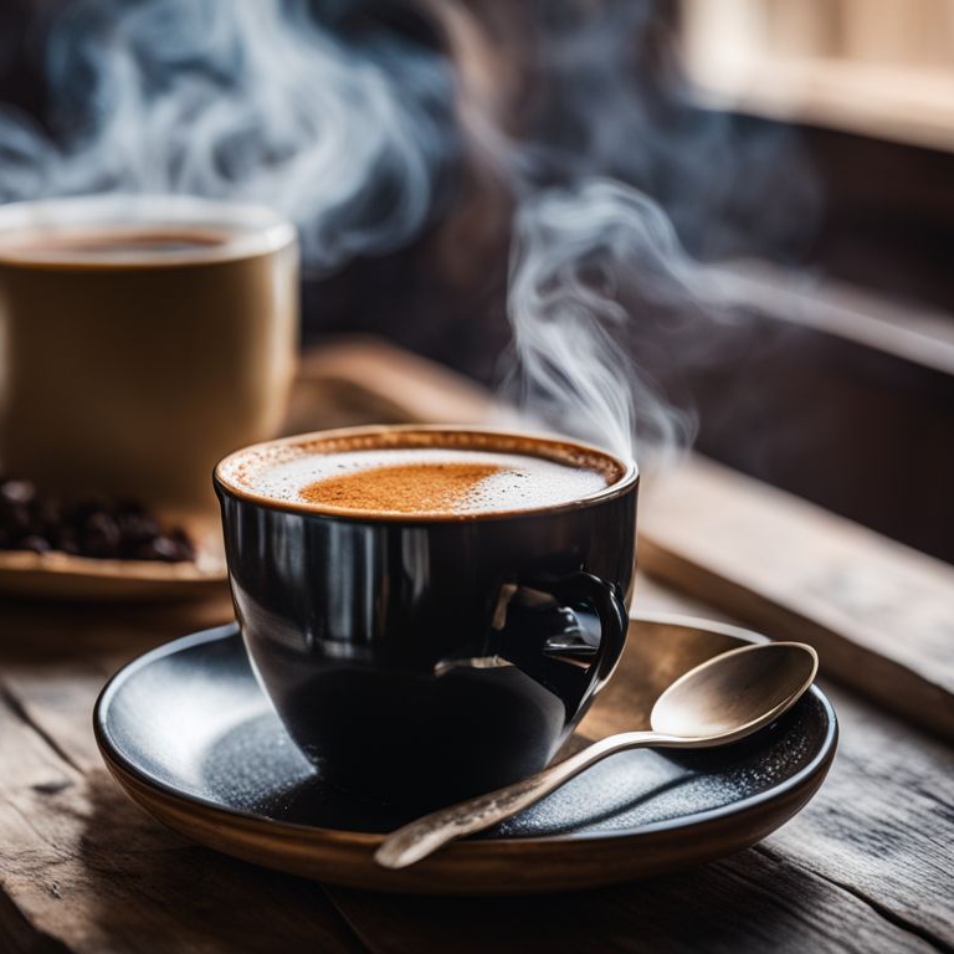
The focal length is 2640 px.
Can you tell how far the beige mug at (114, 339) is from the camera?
72.4 cm
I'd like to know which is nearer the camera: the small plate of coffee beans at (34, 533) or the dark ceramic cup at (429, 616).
the dark ceramic cup
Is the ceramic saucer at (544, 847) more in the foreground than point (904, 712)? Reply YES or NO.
YES
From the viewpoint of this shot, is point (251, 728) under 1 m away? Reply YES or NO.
YES
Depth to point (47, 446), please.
73.9 cm
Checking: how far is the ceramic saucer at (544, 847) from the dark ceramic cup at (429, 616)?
5.2 cm
